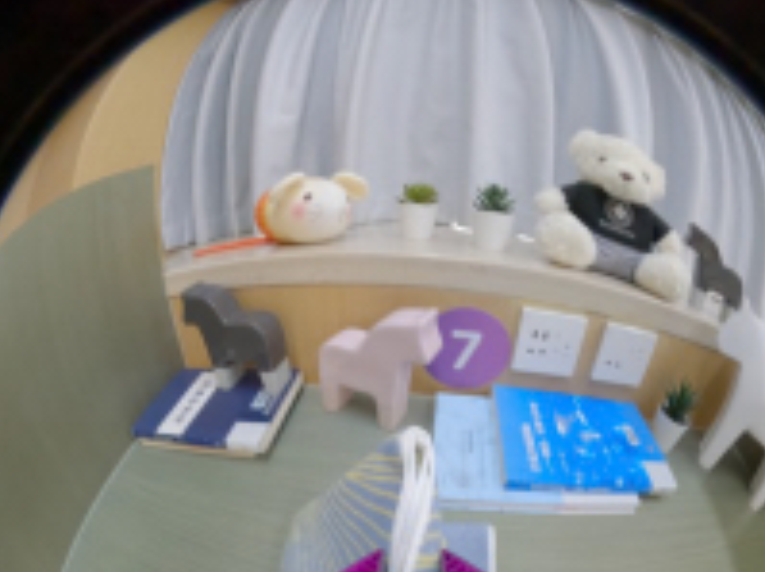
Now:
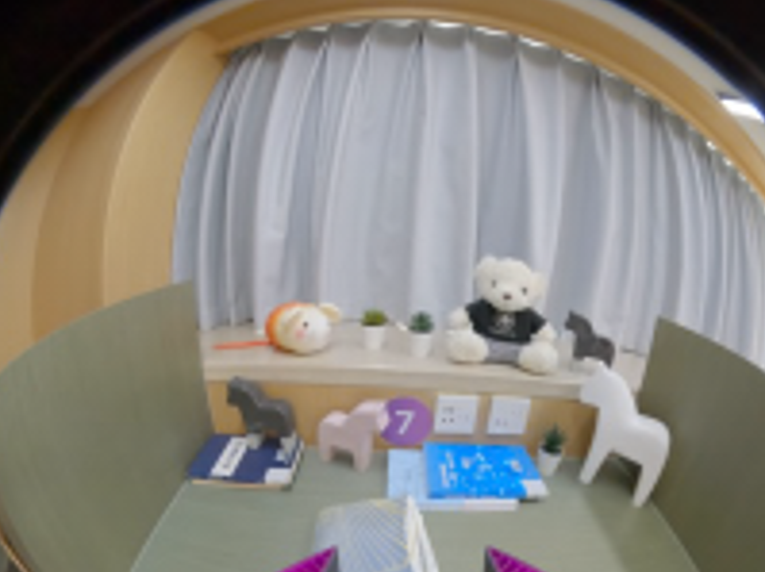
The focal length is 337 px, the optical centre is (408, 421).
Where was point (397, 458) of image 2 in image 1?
[451, 410]
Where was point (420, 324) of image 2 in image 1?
[494, 201]
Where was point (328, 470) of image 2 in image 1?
[335, 425]
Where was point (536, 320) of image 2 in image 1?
[658, 224]
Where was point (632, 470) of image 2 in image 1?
[751, 458]
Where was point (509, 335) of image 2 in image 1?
[625, 235]
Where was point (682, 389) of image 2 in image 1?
out of view
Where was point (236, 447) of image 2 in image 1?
[201, 388]
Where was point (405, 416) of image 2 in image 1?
[467, 340]
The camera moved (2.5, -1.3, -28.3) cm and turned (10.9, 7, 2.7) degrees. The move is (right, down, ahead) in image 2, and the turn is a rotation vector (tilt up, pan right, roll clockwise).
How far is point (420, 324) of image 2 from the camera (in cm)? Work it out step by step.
Match in image 1: (494, 201)
Lens distortion: too large to triangulate
Depth by eye: about 71.7 cm
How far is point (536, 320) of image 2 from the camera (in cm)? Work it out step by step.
Match in image 1: (658, 224)
Lens distortion: too large to triangulate
Depth by eye: about 69.5 cm
